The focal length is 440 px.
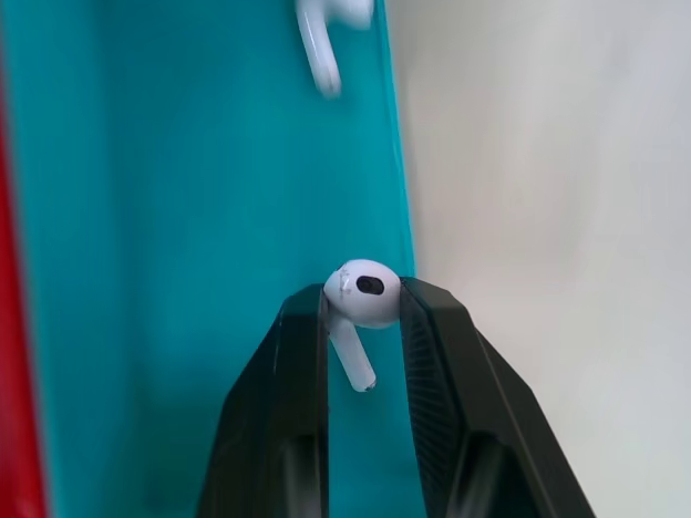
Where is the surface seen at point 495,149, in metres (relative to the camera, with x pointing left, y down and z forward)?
(-0.046, -0.033, 0.134)

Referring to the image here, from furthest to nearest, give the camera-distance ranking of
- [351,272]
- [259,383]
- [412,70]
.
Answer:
[412,70], [351,272], [259,383]

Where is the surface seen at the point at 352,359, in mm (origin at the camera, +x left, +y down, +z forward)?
(-2, 23, 101)

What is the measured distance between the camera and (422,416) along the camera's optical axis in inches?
2.91

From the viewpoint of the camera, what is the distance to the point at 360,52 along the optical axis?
0.423 ft

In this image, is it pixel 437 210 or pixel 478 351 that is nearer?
pixel 478 351

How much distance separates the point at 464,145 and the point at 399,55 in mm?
33

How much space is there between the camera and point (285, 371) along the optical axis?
2.59 inches

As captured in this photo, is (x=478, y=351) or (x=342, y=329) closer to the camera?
(x=478, y=351)

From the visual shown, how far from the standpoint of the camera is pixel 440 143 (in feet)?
0.433

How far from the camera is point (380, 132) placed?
0.431 ft

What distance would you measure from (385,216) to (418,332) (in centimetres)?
5.9

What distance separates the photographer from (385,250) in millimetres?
131

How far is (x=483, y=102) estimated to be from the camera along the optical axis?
0.439 ft

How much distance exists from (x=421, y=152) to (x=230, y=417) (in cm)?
9.7

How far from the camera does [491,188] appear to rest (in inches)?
5.26

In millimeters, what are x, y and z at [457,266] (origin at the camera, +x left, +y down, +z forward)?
(-34, 2, 132)

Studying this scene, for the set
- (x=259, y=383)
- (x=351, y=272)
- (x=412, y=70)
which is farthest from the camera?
(x=412, y=70)

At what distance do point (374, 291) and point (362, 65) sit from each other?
74 mm

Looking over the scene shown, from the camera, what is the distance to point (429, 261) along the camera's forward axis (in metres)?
0.132

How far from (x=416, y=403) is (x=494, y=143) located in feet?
0.293

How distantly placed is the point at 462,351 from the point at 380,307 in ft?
0.093

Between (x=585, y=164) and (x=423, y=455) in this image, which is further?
(x=585, y=164)
